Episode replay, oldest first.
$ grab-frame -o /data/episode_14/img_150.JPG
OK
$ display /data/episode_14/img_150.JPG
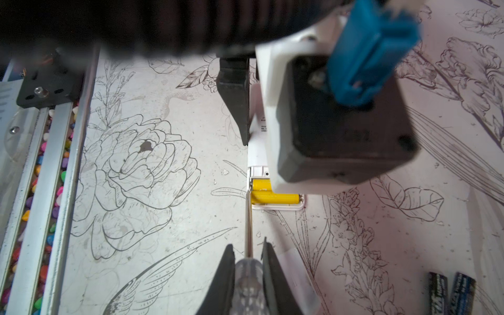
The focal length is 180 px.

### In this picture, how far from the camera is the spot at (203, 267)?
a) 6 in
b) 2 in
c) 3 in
a

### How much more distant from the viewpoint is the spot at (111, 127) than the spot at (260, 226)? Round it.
2 in

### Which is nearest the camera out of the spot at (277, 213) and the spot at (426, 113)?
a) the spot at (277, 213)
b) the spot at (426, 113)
a

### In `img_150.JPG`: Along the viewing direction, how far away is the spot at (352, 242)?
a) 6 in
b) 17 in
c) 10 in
a

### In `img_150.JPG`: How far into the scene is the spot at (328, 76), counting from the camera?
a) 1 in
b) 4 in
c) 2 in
c

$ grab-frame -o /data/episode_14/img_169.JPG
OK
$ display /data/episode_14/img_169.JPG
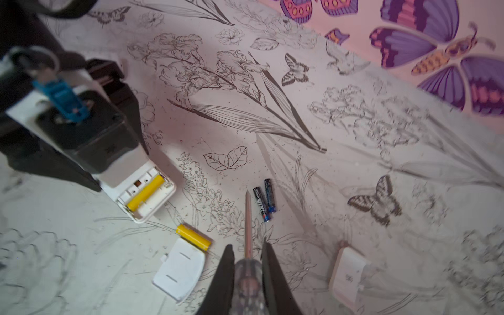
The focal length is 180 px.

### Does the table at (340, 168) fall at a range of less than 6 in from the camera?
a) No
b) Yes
a

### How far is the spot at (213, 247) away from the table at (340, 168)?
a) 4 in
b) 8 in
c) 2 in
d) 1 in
b

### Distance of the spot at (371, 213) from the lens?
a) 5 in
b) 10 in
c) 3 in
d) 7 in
b

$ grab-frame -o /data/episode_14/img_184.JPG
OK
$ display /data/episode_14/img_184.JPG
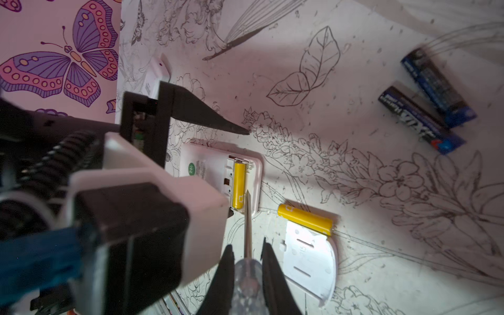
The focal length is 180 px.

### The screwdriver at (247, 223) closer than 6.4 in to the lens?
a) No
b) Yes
b

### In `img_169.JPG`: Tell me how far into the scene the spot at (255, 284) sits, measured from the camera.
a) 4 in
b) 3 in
b

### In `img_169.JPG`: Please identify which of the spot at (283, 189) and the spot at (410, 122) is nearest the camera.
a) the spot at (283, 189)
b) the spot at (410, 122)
a

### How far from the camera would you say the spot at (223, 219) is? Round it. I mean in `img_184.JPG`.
3 in

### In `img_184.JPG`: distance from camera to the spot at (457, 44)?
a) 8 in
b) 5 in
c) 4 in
c

